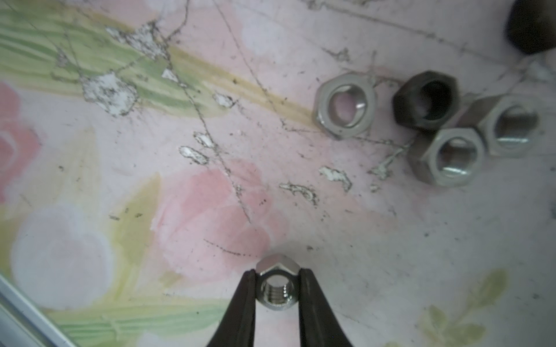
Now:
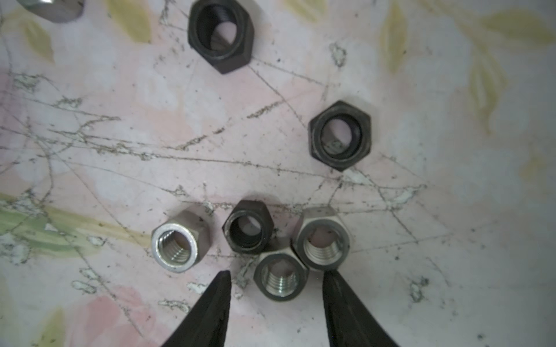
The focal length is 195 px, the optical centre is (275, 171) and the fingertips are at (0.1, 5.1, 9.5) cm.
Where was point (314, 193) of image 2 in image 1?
[491, 84]
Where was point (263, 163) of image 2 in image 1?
[448, 38]
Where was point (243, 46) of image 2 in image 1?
out of view
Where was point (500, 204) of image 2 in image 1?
out of view
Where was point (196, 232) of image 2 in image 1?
[372, 93]
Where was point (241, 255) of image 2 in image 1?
[391, 142]
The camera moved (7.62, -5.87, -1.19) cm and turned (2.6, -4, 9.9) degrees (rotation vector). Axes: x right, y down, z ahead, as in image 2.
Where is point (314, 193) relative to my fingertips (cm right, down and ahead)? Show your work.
In image 1: (491, 84)
Lens distortion: small
Without the rotation = (491, 84) rotated by (-2.6, 4, -9.9) degrees = (499, 49)
Disparity in x = 499 - 314 = 185 px
Pixels from centre = 499 - 275 = 224 px
Depth = (focal length · move right - pixels from centre · move ahead) / disparity = (195 · 7.62 - 224 · (-1.19)) / 185 = (1485.9 - (-266.56)) / 185 = 1752.46 / 185 = 9.5 cm
Right of the camera = (x - centre x) · depth / focal length = (314 - 275) · 9.5 / 195 = 1.9 cm
Down from the camera = (y - centre y) · depth / focal length = (193 - 171) · 9.5 / 195 = 1.1 cm
Offset = (right, down, depth) - fingertips = (1.9, 1.1, 9.5) - (0.1, 5.1, 9.5) = (1.8, -4.0, 0.0) cm
Between the fingers? no
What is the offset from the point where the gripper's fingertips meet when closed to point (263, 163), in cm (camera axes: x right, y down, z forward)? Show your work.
In image 1: (448, 38)
Lens distortion: small
Without the rotation = (448, 38) rotated by (-2.6, 4, -9.9) degrees = (441, 14)
Disparity in x = 441 - 263 = 178 px
Pixels from centre = 441 - 275 = 166 px
Depth = (focal length · move right - pixels from centre · move ahead) / disparity = (195 · 7.62 - 166 · (-1.19)) / 178 = (1485.9 - (-197.54)) / 178 = 1683.44 / 178 = 9.5 cm
Right of the camera = (x - centre x) · depth / focal length = (263 - 275) · 9.5 / 195 = -0.6 cm
Down from the camera = (y - centre y) · depth / focal length = (163 - 171) · 9.5 / 195 = -0.4 cm
Offset = (right, down, depth) - fingertips = (-0.6, -0.4, 9.5) - (0.1, 5.1, 9.5) = (-0.7, -5.5, 0.0) cm
Between the fingers? no
